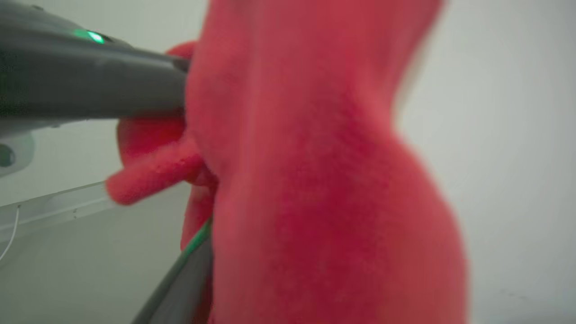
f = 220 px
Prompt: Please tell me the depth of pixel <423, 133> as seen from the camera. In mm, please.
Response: 488

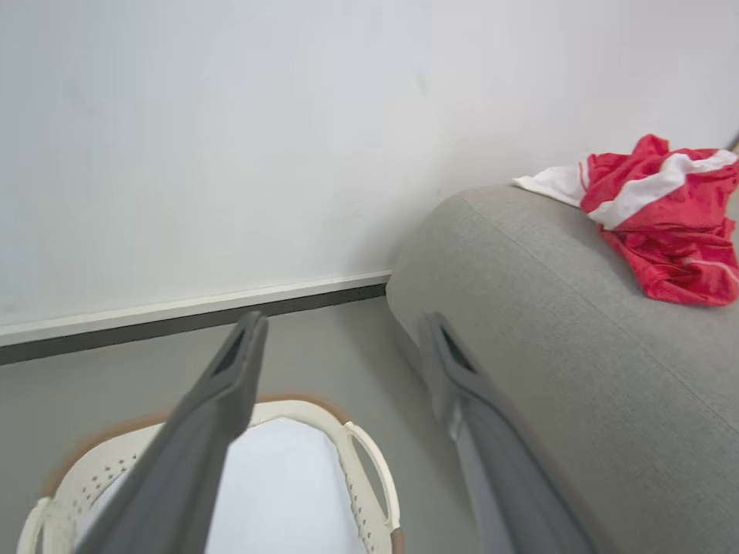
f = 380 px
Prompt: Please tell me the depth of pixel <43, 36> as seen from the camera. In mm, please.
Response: 315

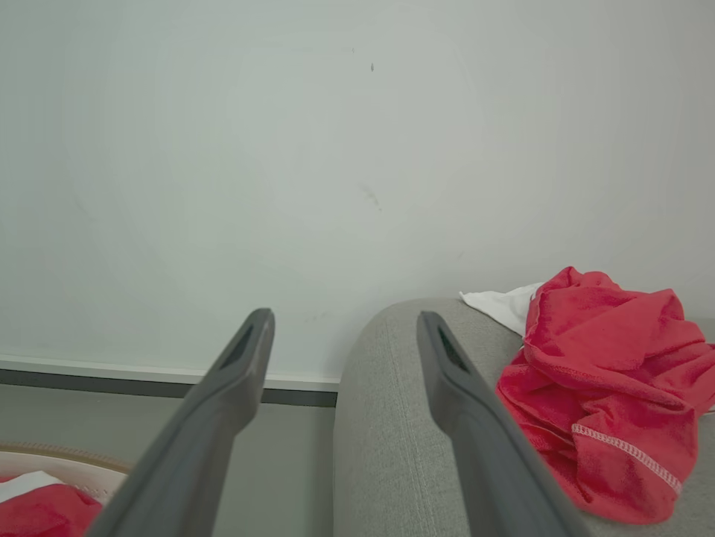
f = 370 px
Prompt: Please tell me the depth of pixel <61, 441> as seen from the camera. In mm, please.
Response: 557

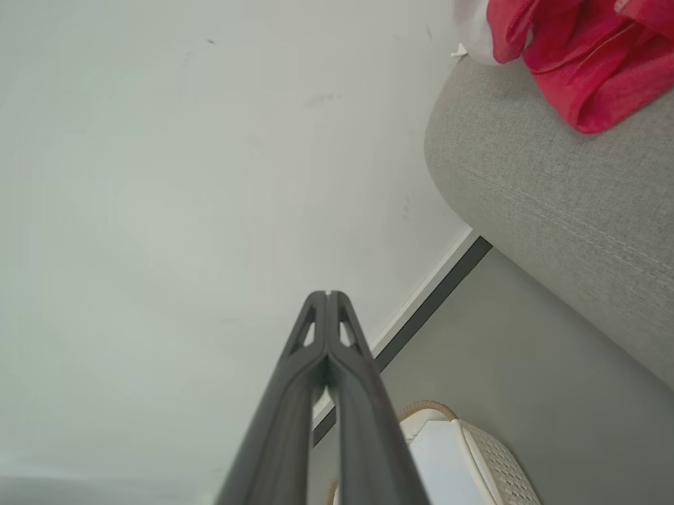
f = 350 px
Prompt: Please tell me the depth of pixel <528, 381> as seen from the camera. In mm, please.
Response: 509

